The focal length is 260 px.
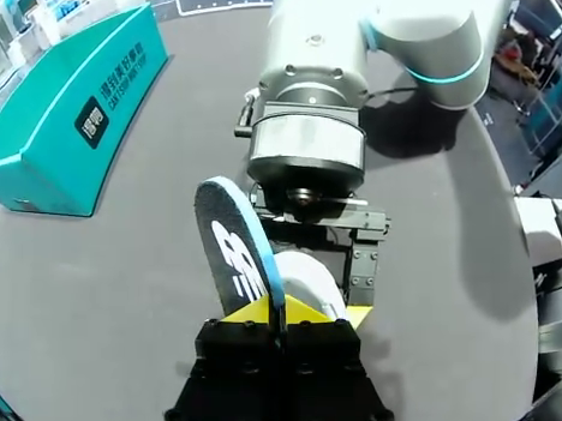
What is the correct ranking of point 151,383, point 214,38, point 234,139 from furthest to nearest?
point 214,38, point 234,139, point 151,383

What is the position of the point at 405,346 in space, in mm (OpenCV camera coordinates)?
(121, 136, 204)

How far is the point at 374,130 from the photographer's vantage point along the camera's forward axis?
1.050 ft

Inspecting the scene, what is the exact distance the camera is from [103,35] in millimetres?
335

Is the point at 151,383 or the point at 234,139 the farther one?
the point at 234,139

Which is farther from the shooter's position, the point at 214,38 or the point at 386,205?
the point at 214,38

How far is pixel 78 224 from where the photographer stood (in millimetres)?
273

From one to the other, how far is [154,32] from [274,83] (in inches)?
14.47

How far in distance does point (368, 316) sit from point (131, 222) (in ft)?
0.94

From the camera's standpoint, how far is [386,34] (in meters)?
0.17

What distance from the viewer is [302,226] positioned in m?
0.26

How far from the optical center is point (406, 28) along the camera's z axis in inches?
5.71

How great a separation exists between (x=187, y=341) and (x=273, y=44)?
0.28 metres

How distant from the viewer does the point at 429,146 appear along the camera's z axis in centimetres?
30.6

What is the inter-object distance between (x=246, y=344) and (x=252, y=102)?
202 millimetres

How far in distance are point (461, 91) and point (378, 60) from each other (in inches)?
10.48

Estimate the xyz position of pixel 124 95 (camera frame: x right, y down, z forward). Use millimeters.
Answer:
(-249, -179, 315)

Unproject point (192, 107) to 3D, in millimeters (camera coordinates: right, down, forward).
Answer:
(-137, -158, 352)

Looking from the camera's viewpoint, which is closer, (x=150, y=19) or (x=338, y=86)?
(x=338, y=86)

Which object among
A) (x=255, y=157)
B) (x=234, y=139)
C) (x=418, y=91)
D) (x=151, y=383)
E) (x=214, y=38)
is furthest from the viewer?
(x=214, y=38)

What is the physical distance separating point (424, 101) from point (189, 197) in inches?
15.38

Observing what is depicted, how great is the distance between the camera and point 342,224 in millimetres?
176

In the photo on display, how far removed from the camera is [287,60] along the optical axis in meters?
0.17
